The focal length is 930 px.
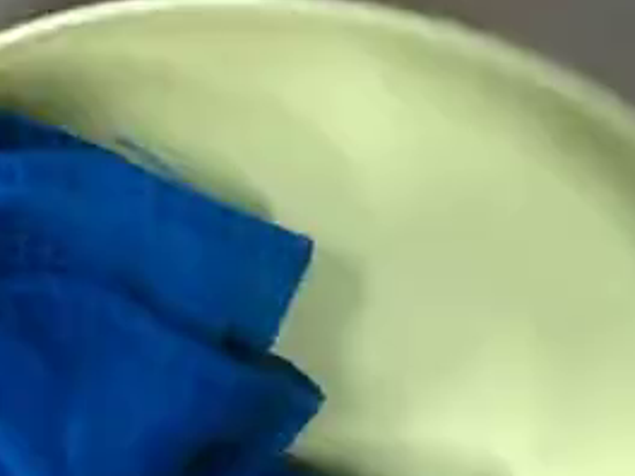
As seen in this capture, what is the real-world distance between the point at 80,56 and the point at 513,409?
9.9 cm

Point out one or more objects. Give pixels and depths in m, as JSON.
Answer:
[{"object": "bunched blue cloth", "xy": [63, 364], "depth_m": 0.142}, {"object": "yellow plate", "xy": [544, 364], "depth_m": 0.171}]

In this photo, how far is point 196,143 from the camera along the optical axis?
6.22 inches

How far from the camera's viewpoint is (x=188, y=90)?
15.4 cm

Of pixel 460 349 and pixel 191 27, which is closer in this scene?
pixel 191 27

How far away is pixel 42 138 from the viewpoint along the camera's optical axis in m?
0.15

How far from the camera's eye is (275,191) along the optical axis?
0.16 meters

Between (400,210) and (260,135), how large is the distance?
2.7 centimetres

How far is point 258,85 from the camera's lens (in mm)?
153

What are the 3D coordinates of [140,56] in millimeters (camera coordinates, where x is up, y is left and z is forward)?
(30, 29, 152)

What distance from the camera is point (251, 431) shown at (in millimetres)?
153

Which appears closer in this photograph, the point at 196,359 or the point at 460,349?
the point at 196,359

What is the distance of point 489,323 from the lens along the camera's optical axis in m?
0.17

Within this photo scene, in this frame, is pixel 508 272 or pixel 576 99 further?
pixel 508 272

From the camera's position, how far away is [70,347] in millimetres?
143

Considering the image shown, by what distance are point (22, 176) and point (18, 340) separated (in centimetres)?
2.6

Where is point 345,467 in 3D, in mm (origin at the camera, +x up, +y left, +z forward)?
(-44, -5, 178)

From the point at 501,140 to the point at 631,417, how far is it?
5.7 centimetres
